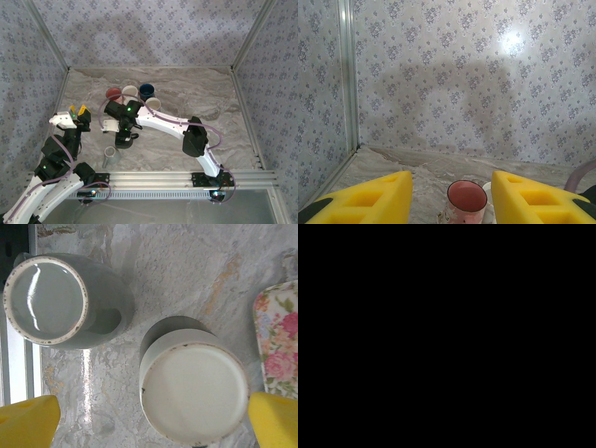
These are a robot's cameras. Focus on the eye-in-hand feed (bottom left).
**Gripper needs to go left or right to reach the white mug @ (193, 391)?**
right

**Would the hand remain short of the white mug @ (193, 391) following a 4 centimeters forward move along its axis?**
no

